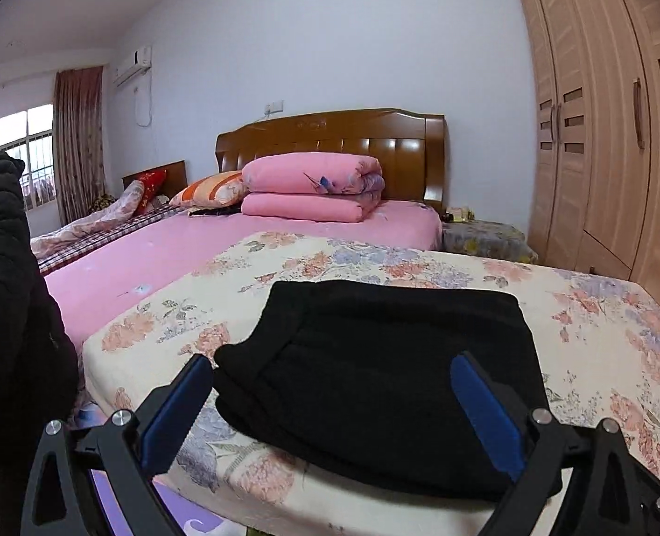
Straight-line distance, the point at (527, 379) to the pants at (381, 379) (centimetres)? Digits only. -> 13.9
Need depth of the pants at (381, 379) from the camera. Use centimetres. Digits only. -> 20.6
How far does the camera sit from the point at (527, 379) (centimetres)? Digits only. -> 19.9
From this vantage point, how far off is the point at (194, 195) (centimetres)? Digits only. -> 158.9
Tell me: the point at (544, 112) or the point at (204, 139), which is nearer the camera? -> point at (544, 112)
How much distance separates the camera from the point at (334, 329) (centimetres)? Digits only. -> 27.4
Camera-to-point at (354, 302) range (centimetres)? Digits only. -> 29.7
